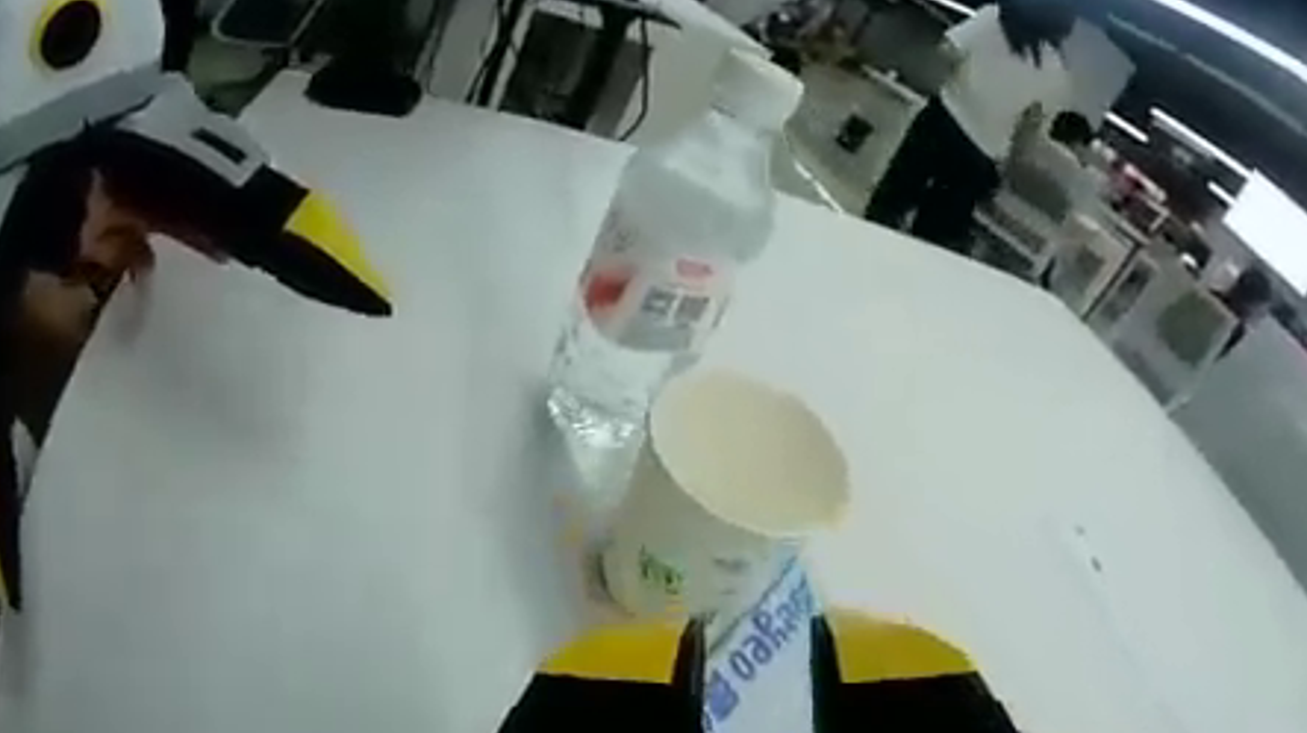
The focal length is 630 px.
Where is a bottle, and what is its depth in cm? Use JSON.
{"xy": [693, 210], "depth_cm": 21.1}
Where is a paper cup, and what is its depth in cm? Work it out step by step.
Location: (737, 478)
Edge pixels: (634, 476), (807, 535)
Size in the image = sqrt((807 - 634)^2 + (535 - 476)^2) = 183 px
Physical size ≈ 5.3 cm
Depth = focal length * physical size / size in the image = 630 * 5.3 / 183 = 18.2 cm
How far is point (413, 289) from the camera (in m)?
0.30
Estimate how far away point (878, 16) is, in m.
4.47
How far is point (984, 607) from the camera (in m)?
0.31
